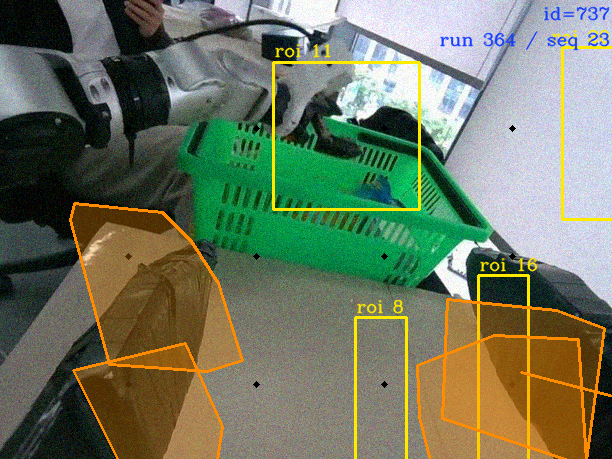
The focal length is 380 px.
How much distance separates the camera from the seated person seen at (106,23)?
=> About 84cm
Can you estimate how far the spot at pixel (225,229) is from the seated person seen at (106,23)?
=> About 70cm
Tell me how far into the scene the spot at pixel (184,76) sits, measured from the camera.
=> About 29cm
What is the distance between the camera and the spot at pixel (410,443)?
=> About 34cm
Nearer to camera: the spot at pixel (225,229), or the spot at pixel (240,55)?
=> The spot at pixel (240,55)
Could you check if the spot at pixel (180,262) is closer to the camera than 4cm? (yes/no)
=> No
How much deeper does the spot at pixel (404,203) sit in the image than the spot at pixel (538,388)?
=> About 65cm
